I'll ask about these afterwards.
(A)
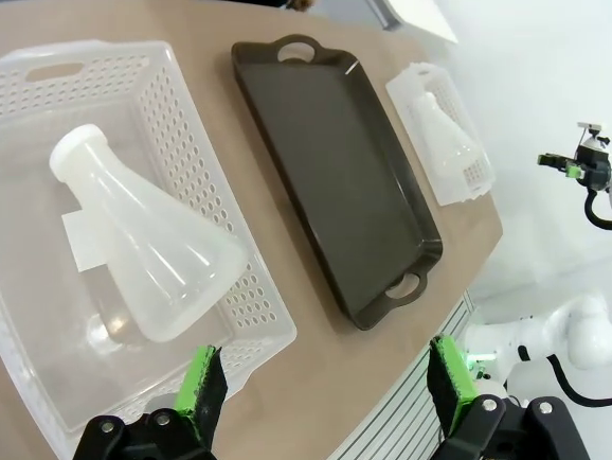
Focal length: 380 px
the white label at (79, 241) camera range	11 inches
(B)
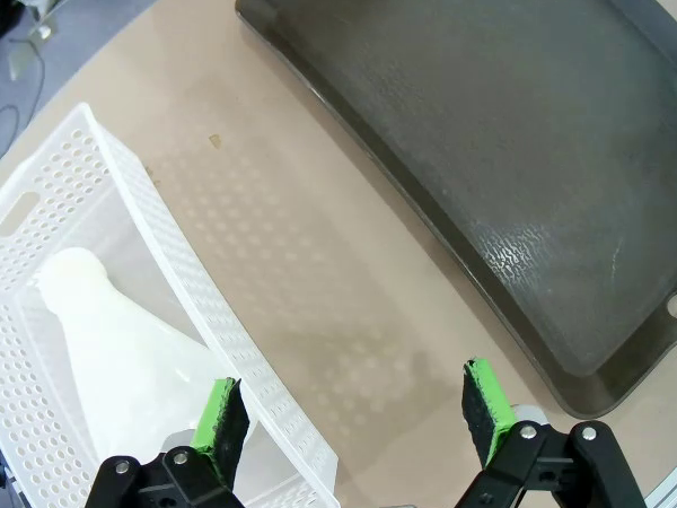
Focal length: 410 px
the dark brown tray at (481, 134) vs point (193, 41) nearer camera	the dark brown tray at (481, 134)
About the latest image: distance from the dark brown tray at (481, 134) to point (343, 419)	8 inches
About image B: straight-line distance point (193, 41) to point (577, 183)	13 inches
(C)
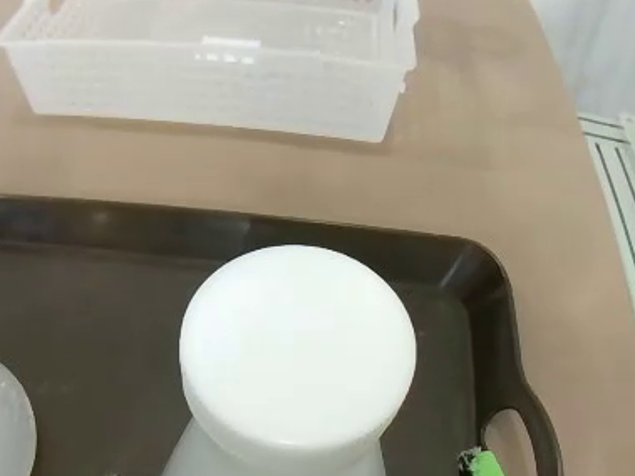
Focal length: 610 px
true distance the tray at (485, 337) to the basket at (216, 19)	15 inches
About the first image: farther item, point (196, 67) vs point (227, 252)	point (196, 67)
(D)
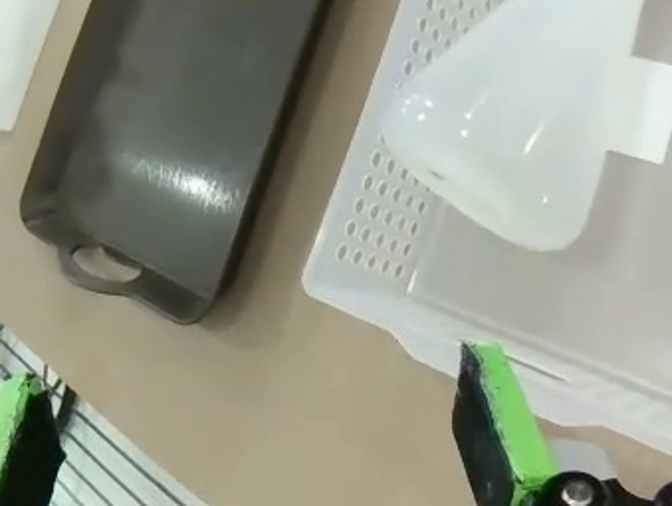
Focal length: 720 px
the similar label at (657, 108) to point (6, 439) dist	13 inches
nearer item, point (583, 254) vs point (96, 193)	point (583, 254)
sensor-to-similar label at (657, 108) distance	13 inches
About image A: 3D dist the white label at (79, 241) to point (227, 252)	5 inches
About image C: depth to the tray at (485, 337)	13 inches
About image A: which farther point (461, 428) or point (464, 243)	point (464, 243)
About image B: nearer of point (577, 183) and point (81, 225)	point (577, 183)
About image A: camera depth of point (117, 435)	3 inches
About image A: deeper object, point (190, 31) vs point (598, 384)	point (598, 384)
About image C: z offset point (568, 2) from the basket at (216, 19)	35 inches
